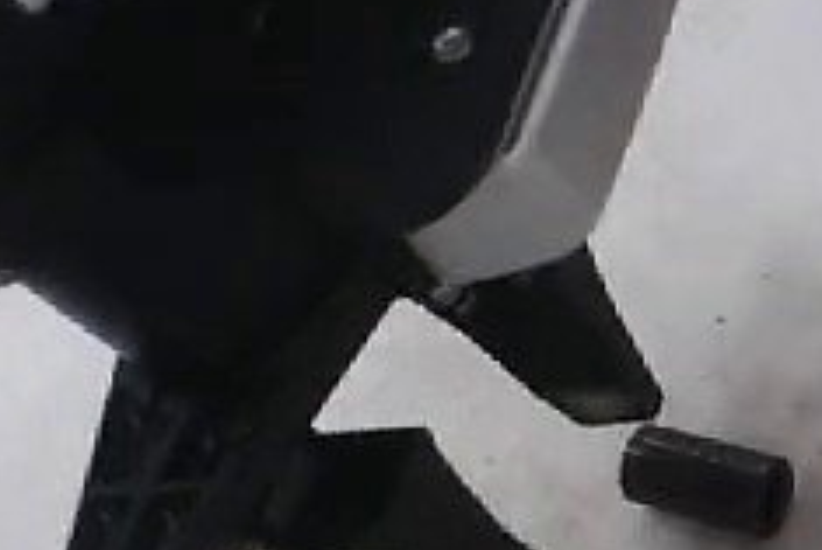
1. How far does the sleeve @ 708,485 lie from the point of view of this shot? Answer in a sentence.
The distance from the camera to the sleeve @ 708,485 is 36.0 centimetres.
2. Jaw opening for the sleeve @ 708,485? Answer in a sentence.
The real-world width of the sleeve @ 708,485 is close to 1.9 centimetres.
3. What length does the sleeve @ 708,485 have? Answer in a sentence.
At full length, the sleeve @ 708,485 measures close to 3.7 centimetres.
